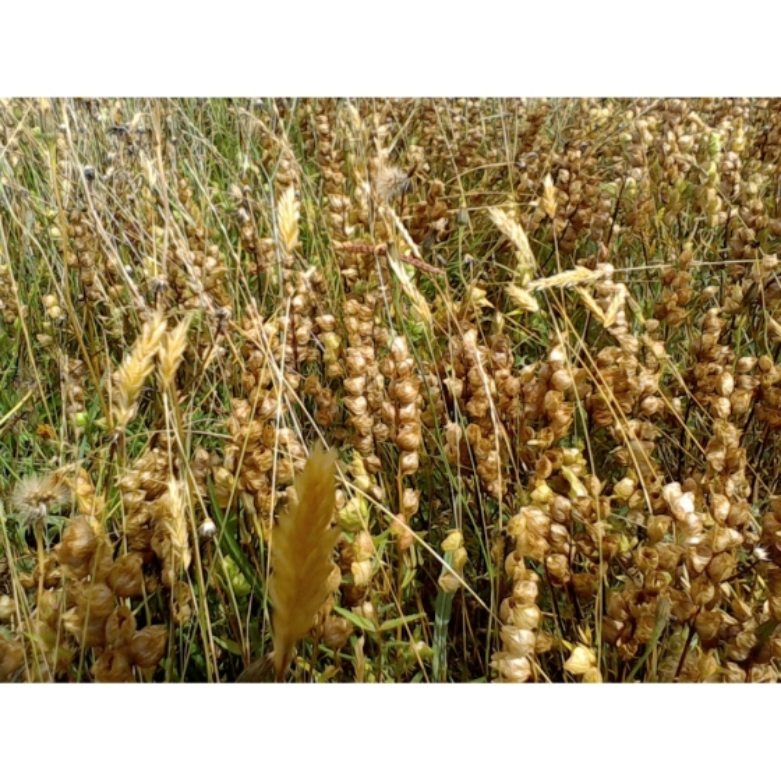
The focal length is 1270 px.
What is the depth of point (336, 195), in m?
0.407
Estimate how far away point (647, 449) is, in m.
0.382
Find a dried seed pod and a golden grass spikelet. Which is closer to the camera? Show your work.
Dried seed pod: at (77, 548), depth ≈ 32.3 cm
Golden grass spikelet: at (303, 555), depth ≈ 24.2 cm
Compare the depths: 24.2 < 32.3
Closer to the camera: golden grass spikelet
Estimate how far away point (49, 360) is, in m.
0.396
